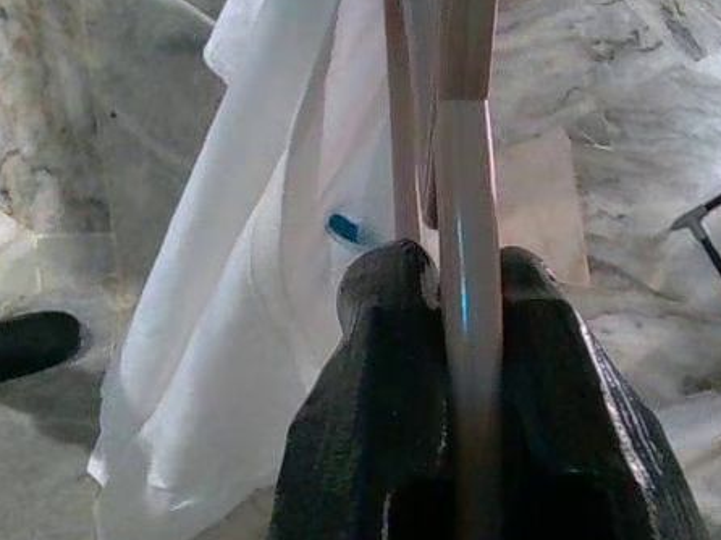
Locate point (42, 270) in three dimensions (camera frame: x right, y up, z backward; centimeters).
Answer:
(-37.7, -0.1, -80.1)

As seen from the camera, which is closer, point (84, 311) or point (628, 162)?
point (84, 311)

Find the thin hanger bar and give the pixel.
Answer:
(468, 204)

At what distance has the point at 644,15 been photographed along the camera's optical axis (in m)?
1.408

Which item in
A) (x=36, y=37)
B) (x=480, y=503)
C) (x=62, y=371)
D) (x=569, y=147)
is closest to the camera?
(x=480, y=503)

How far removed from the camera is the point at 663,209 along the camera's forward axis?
115.6cm

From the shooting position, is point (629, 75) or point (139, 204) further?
point (629, 75)

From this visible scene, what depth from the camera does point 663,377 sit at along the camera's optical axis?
991 millimetres

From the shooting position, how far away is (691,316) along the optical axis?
1.063 m

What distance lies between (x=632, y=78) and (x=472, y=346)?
140.2cm

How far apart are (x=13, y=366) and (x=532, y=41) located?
1.039m

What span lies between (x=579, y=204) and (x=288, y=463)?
111.1 cm

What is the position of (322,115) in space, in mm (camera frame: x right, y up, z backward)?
(-11, 45, -192)

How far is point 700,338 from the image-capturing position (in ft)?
3.436

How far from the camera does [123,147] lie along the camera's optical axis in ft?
2.958

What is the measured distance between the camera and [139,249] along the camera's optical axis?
2.775 ft

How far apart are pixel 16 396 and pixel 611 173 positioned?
3.209 feet

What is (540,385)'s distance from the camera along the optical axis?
0.062 metres
